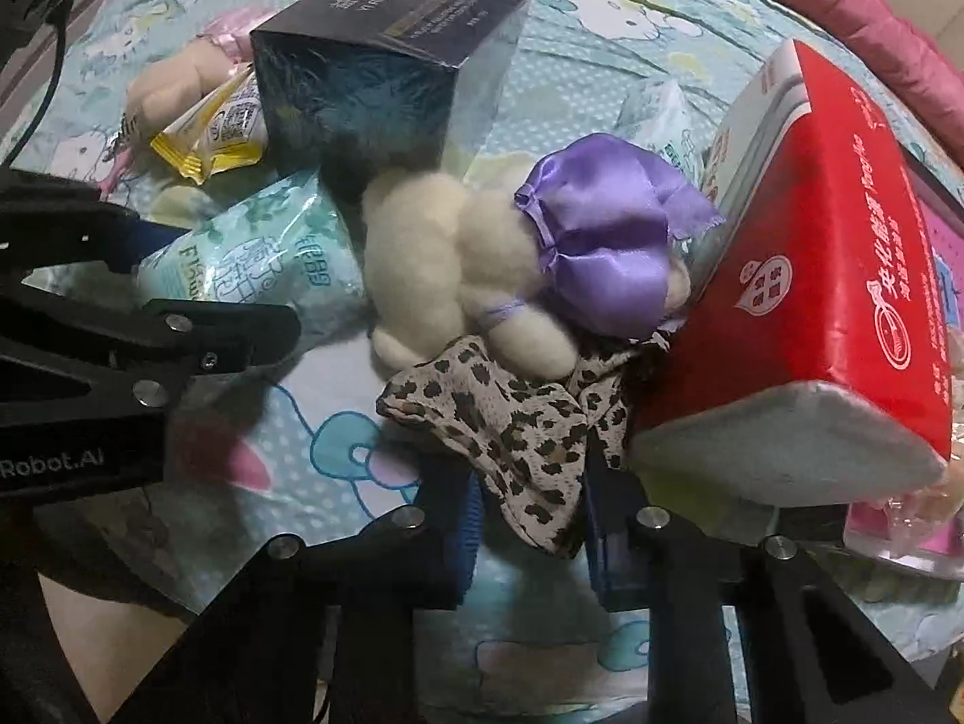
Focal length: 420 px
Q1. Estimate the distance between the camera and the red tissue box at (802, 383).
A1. 6.6 cm

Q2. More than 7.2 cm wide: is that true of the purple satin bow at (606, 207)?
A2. no

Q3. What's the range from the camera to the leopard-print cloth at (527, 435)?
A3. 10.2 cm

